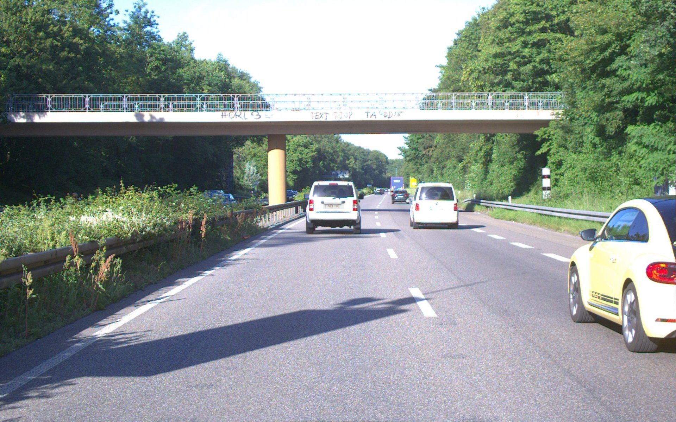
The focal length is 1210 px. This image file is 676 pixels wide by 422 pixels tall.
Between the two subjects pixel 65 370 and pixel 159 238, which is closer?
pixel 65 370

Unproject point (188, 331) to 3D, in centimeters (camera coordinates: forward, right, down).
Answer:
(1266, -155, 130)

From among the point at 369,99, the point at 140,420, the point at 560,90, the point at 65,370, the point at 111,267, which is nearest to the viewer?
the point at 140,420

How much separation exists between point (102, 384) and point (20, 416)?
4.59 ft

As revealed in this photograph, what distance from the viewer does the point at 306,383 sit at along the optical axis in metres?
9.51

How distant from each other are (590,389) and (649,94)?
35372 mm

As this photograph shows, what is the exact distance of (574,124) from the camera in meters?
64.8

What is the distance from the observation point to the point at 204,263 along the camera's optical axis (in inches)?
922

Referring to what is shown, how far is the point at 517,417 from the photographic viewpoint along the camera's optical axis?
8051 mm

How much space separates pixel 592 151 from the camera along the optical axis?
5757 centimetres

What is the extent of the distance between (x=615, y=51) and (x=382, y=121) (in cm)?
2719

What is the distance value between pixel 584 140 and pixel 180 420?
52.9 meters

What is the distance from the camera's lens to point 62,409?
8.20 metres

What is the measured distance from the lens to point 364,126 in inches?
2819

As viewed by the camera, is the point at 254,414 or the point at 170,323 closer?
the point at 254,414

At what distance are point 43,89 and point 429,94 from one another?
79.2 ft

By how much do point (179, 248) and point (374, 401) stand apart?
1420 cm

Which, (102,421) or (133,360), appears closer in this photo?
(102,421)

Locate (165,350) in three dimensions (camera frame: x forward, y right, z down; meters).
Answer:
(11.15, -1.57, 1.32)

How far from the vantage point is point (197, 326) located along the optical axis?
514 inches

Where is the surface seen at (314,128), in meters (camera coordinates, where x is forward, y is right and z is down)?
(71.45, -1.24, -4.58)

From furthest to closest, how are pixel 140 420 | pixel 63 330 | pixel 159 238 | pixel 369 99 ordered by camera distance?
pixel 369 99 → pixel 159 238 → pixel 63 330 → pixel 140 420

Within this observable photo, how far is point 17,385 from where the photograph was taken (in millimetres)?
9189
